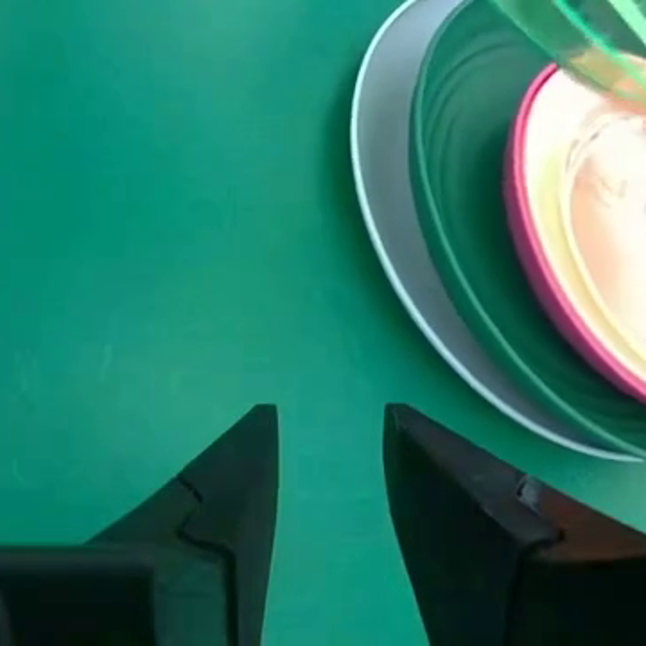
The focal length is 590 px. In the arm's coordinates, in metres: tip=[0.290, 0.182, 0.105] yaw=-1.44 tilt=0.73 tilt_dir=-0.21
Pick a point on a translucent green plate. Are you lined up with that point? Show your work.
Translucent green plate: at (481, 65)
Where the gripper would land if lowered straight down: (212, 470)
Error right in the image: about 0.128 m
Error up in the image: about 0.201 m
Image right, in the arm's axes = (cos(yaw), sin(yaw)) = (cos(-1.44), sin(-1.44)) = (0.130, -0.991)
Image up, in the arm's axes = (-sin(yaw), cos(yaw)) = (0.991, 0.130)
Move = error right * image right + error up * image up = 0.128 * (0.130, -0.991) + 0.201 * (0.991, 0.130) = (0.216, -0.101) m
New position = tip + move = (0.290, 0.182) + (0.216, -0.101) = (0.506, 0.081) m
Distance to move = sqrt(0.216^2 + (-0.101)^2) = 0.238 m
Lined up (within 0.02 m)? 0.238 >= 0.02, so no
